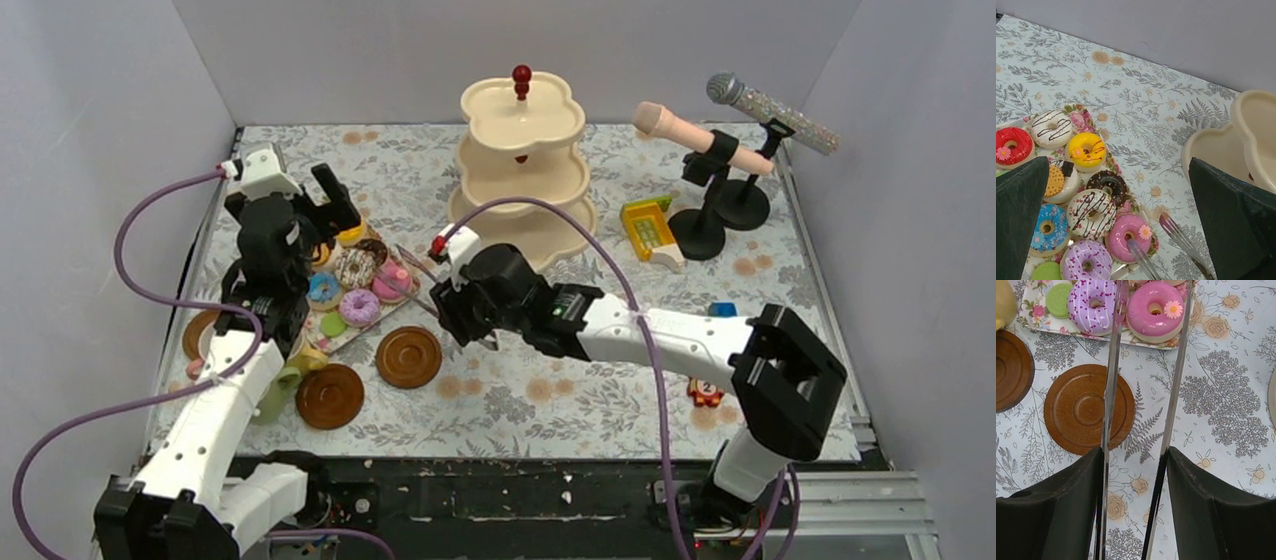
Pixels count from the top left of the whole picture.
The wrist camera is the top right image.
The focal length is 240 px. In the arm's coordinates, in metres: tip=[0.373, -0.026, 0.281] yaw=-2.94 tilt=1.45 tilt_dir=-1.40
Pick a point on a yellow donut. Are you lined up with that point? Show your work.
Yellow donut: pixel (1085, 150)
Spot straight below the gripper: (1079, 229)
Error right in the image ≈ 0.001 m
Error up in the image ≈ 0.136 m
Image right, in the arm's axes = (cos(yaw), sin(yaw)) = (cos(-2.94), sin(-2.94)) = (-0.980, -0.200)
Image up, in the arm's axes = (-sin(yaw), cos(yaw)) = (0.200, -0.980)
Move = error right · image right + error up · image up = 0.001 · (-0.980, -0.200) + 0.136 · (0.200, -0.980) = (0.026, -0.133) m
New position = tip + move = (0.373, -0.026) + (0.026, -0.133) = (0.399, -0.159) m
Length of the move = √(0.026² + (-0.133)²) = 0.136 m
Lined up (within 0.02 m)? 0.136 ≥ 0.02, so no
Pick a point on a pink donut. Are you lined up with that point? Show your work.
Pink donut: pixel (1128, 234)
Spot straight below the gripper: (1079, 229)
Error right in the image ≈ 0.074 m
Error up in the image ≈ 0.002 m
Image right, in the arm's axes = (cos(yaw), sin(yaw)) = (cos(-2.94), sin(-2.94)) = (-0.980, -0.200)
Image up, in the arm's axes = (-sin(yaw), cos(yaw)) = (0.200, -0.980)
Move = error right · image right + error up · image up = 0.074 · (-0.980, -0.200) + 0.002 · (0.200, -0.980) = (-0.072, -0.017) m
New position = tip + move = (0.373, -0.026) + (-0.072, -0.017) = (0.301, -0.043) m
Length of the move = √((-0.072)² + (-0.017)²) = 0.074 m
Lined up (within 0.02 m)? 0.074 ≥ 0.02, so no
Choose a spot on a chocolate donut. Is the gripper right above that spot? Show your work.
Chocolate donut: pixel (1106, 185)
Spot straight below the gripper: (1079, 229)
Error right in the image ≈ 0.038 m
Error up in the image ≈ 0.074 m
Image right, in the arm's axes = (cos(yaw), sin(yaw)) = (cos(-2.94), sin(-2.94)) = (-0.980, -0.200)
Image up, in the arm's axes = (-sin(yaw), cos(yaw)) = (0.200, -0.980)
Move = error right · image right + error up · image up = 0.038 · (-0.980, -0.200) + 0.074 · (0.200, -0.980) = (-0.022, -0.080) m
New position = tip + move = (0.373, -0.026) + (-0.022, -0.080) = (0.351, -0.106) m
Length of the move = √((-0.022)² + (-0.080)²) = 0.083 m
Lined up (within 0.02 m)? 0.083 ≥ 0.02, so no
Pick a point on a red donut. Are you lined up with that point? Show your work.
Red donut: pixel (1010, 146)
Spot straight below the gripper: (1079, 229)
Error right in the image ≈ -0.120 m
Error up in the image ≈ 0.122 m
Image right, in the arm's axes = (cos(yaw), sin(yaw)) = (cos(-2.94), sin(-2.94)) = (-0.980, -0.200)
Image up, in the arm's axes = (-sin(yaw), cos(yaw)) = (0.200, -0.980)
Move = error right · image right + error up · image up = -0.120 · (-0.980, -0.200) + 0.122 · (0.200, -0.980) = (0.142, -0.096) m
New position = tip + move = (0.373, -0.026) + (0.142, -0.096) = (0.515, -0.122) m
Length of the move = √(0.142² + (-0.096)²) = 0.171 m
Lined up (within 0.02 m)? 0.171 ≥ 0.02, so no
